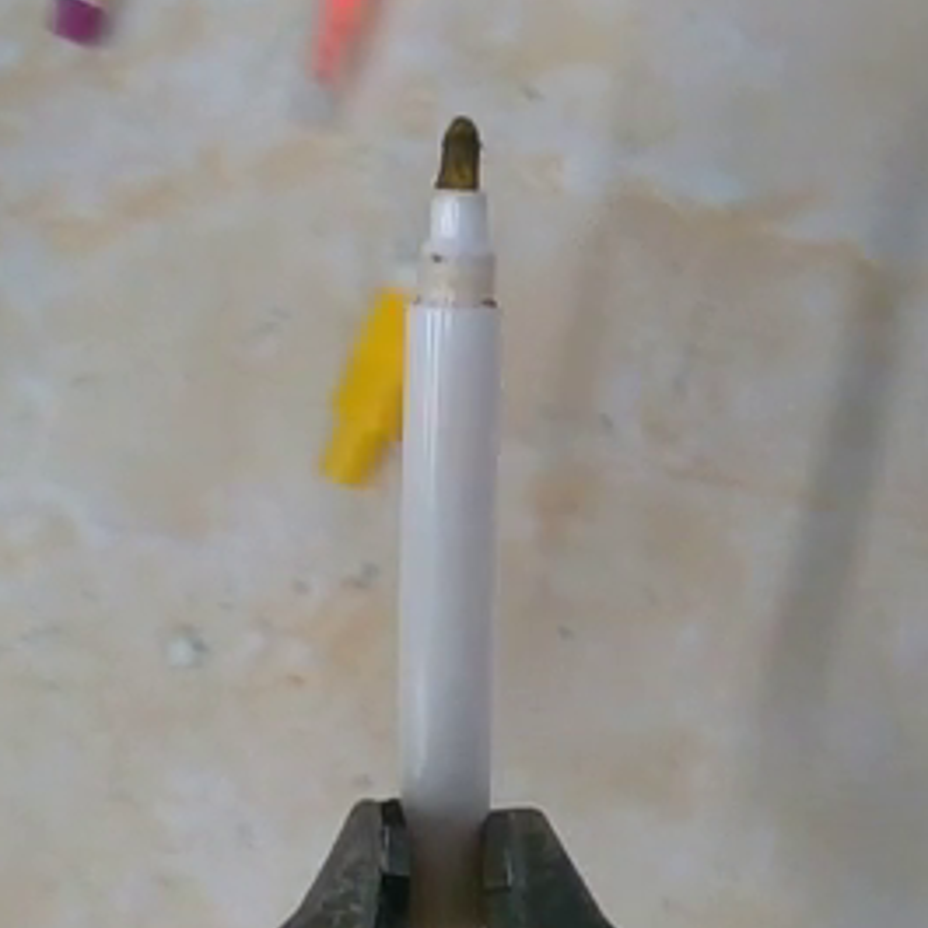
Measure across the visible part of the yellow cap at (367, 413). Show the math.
Real size ≈ 3.5 cm
Edges: (354, 483), (391, 287)
Apparent size = √((391 - 354)² + (483 - 287)²) = 199 px
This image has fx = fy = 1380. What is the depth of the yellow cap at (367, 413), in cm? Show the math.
Depth = focal length × real size / apparent size = 1380 × 3.5 / 199 = 24.3 cm
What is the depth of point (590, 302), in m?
0.23
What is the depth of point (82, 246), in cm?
28.4
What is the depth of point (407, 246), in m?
0.25
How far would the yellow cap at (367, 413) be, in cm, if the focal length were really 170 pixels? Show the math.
Depth = focal length × real size / apparent size = 170 × 3.5 / 199 = 3.0 cm
